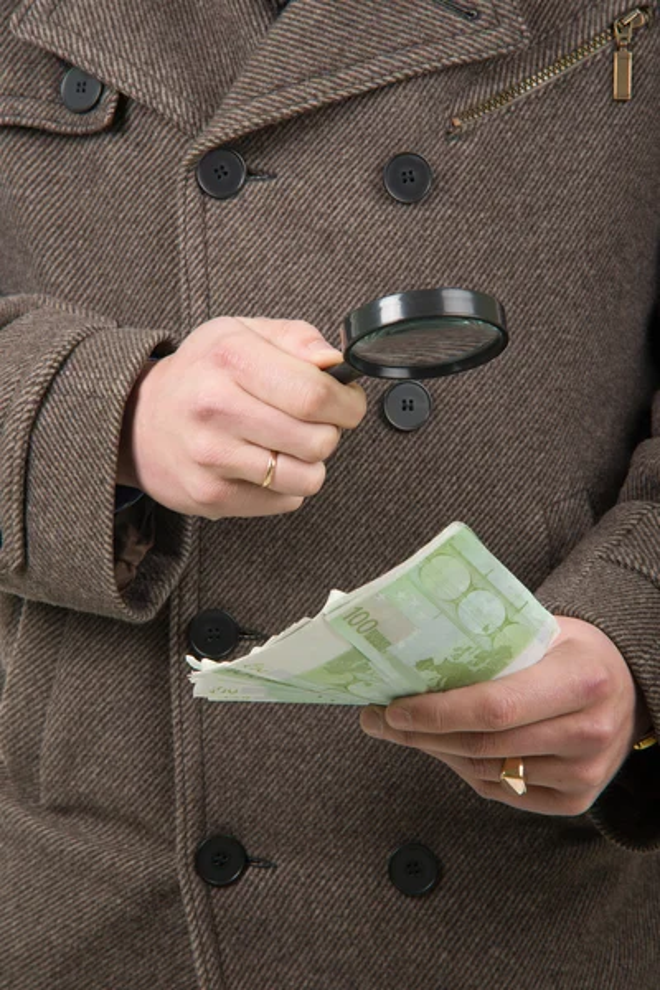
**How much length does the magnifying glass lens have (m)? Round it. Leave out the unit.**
0.06

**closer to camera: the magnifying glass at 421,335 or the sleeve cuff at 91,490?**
magnifying glass

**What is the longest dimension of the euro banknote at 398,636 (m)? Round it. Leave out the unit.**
0.15

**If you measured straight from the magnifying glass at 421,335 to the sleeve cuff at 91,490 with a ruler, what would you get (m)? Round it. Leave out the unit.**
0.20

